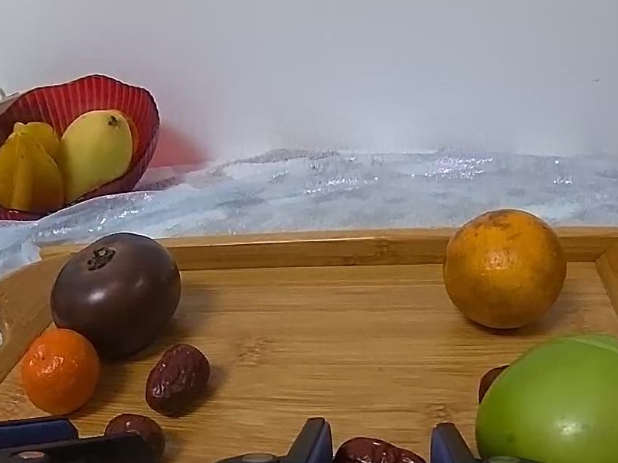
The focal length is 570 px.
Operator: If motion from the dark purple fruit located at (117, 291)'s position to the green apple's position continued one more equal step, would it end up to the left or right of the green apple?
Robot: right
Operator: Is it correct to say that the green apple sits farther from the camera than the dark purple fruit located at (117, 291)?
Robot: no
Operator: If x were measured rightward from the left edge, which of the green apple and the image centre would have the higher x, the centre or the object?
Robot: the object
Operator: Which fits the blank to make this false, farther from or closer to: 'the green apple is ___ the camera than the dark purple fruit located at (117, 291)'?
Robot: farther from
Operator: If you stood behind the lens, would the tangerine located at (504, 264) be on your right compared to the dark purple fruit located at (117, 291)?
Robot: yes
